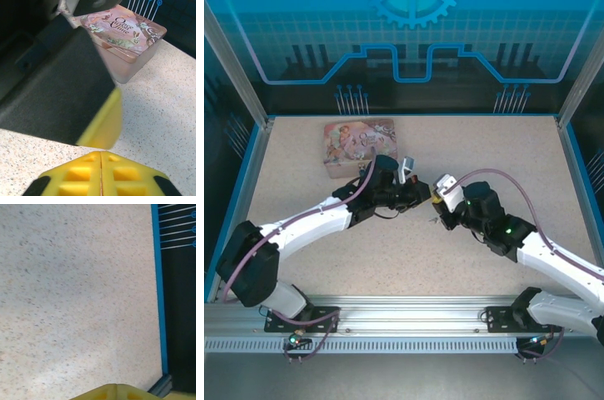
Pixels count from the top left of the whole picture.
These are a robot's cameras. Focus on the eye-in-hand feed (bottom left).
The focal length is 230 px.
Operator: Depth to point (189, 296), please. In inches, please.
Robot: 24.4 in
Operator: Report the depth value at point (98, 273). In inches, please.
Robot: 15.9 in
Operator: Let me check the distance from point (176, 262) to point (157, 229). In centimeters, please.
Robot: 10.4 cm
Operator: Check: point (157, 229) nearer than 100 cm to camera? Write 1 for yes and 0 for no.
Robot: 1
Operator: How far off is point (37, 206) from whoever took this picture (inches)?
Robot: 12.0 in
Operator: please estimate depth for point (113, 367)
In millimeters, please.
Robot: 433 mm
